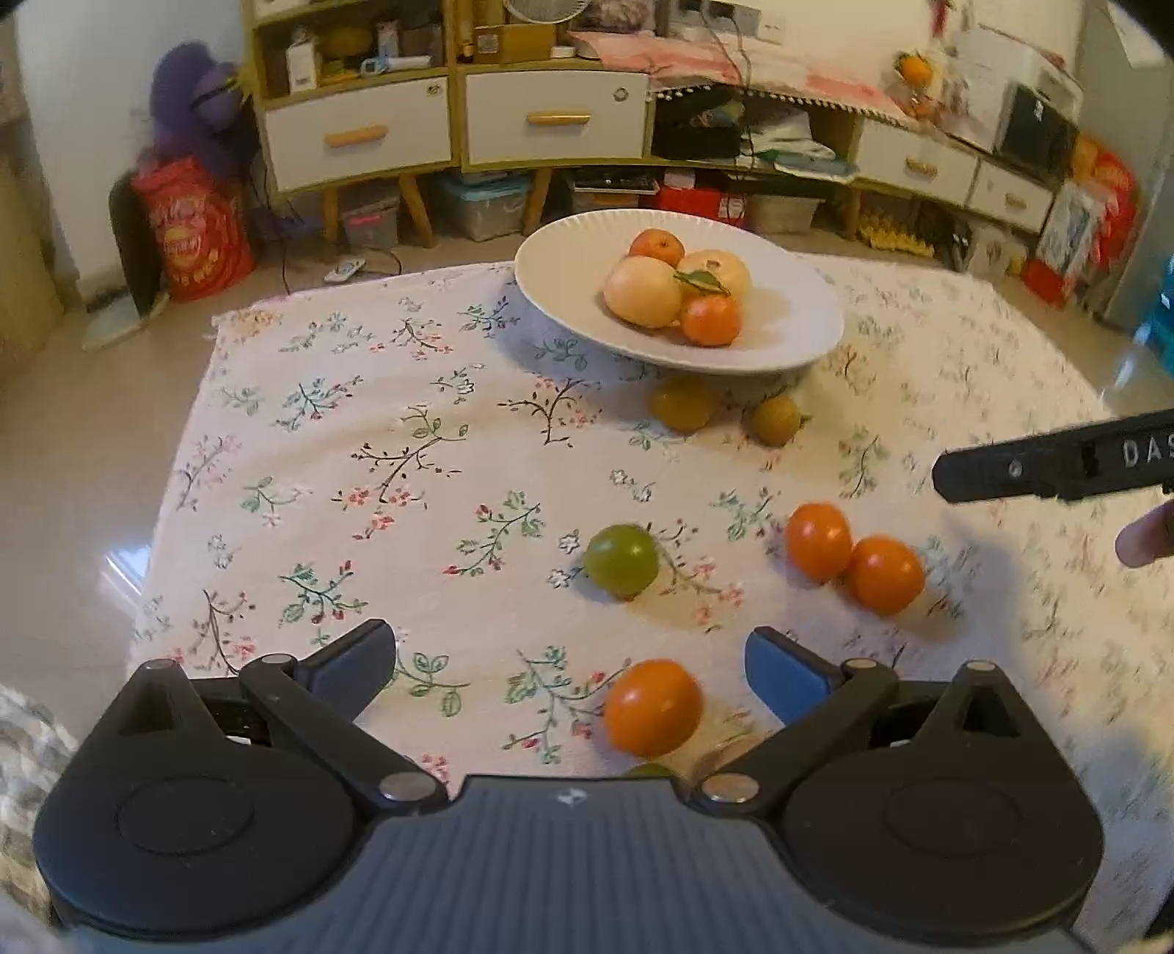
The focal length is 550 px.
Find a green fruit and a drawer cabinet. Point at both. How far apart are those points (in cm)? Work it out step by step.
Green fruit: at (623, 560), depth ≈ 21.0 cm
Drawer cabinet: at (454, 118), depth ≈ 84.0 cm
Difference in the image plane ≈ 79.3 cm
Depth difference = 84.0 − 21.0 = 63.0 cm
Distance = √(difference in the image plane² + depth difference²) = √(79.3² + 63.0²) = 101.3 cm
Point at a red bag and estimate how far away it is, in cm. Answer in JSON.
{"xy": [194, 235], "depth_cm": 87.6}
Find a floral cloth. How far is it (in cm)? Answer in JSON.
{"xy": [410, 456], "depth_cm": 26.3}
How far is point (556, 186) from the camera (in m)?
1.079
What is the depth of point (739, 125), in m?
0.927
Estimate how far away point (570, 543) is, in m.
0.238
